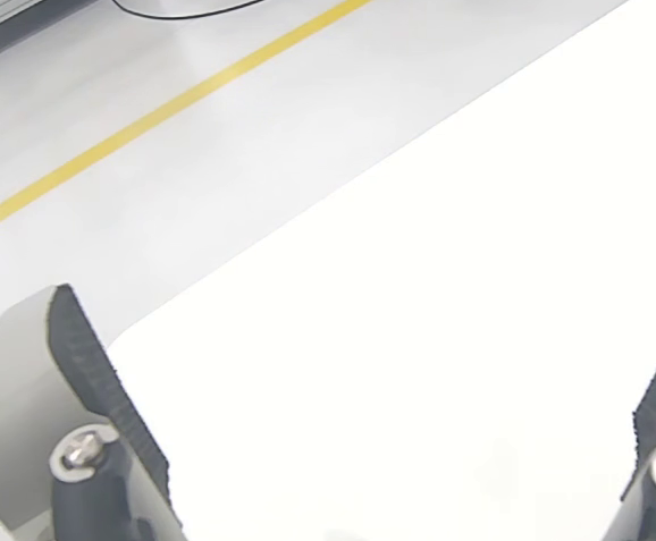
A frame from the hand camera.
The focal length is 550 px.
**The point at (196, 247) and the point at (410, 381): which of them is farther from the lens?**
The point at (196, 247)

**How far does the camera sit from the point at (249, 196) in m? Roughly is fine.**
1.4 m

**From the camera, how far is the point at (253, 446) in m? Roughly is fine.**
0.3 m

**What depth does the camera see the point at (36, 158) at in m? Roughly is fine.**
1.8 m

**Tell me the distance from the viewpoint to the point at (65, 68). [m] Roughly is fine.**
2.2 m

